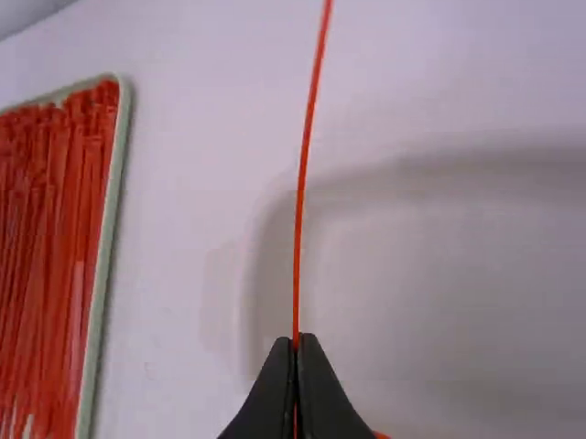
> pixel (216, 18) further from lens than pixel (466, 387)
(Y/N)
Y
> For this photo, is pixel (415, 58) or pixel (143, 43) closer to the camera?
pixel (415, 58)
> Which one is closer to the lens, pixel (293, 159) or pixel (61, 213), in this image?
pixel (293, 159)
> What's the distance from my viewpoint to pixel (315, 237) (cm)?
21.7
> Any idea how far pixel (466, 387) is from pixel (216, 18) (cm)?
31.2
> how far is pixel (143, 43) from pixel (415, 58) in real life
[cm]
25.7
